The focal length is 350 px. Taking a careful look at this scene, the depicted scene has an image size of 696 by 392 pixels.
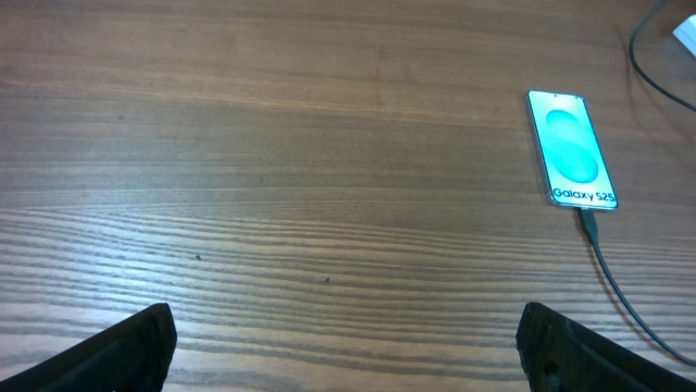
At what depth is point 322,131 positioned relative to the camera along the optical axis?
1.145 feet

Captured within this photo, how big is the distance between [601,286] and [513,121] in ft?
0.609

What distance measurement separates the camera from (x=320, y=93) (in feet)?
1.219

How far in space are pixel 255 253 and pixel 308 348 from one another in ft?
0.281

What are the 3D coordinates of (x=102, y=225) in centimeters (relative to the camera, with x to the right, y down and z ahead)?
(-19.8, 2.3, 28.1)

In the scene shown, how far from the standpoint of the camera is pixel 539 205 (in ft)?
1.123

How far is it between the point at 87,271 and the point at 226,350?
0.123 m

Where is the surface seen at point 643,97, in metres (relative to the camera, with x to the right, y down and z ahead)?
(0.365, -0.123, 0.432)

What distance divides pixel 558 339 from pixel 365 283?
0.216 m

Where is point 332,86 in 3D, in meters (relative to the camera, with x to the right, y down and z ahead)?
(-0.018, -0.118, 0.378)

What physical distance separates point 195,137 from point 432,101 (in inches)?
9.71

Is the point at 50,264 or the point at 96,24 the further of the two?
the point at 96,24

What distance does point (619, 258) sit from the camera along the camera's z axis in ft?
1.072

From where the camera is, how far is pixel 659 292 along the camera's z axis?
317 mm

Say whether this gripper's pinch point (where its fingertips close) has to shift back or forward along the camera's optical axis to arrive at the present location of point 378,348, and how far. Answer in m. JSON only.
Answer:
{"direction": "forward", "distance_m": 0.171}

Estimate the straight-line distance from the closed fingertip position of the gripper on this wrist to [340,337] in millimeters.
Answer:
187

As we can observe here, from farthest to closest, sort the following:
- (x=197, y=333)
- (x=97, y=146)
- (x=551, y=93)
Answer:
1. (x=551, y=93)
2. (x=97, y=146)
3. (x=197, y=333)

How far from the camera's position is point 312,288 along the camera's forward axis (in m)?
0.281

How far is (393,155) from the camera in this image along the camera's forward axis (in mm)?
347

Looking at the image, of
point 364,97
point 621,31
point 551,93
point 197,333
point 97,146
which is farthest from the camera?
point 621,31

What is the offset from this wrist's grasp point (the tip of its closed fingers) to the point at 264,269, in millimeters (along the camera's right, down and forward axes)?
(-66, 24, 187)

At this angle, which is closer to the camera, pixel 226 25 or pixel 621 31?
pixel 226 25

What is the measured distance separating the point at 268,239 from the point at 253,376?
0.336ft

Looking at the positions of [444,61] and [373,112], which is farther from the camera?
[444,61]

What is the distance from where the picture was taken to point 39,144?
30.6 cm

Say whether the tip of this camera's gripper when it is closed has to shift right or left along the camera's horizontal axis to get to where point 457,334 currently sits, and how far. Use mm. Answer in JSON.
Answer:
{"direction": "right", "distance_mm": 87}

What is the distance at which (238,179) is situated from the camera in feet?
1.033
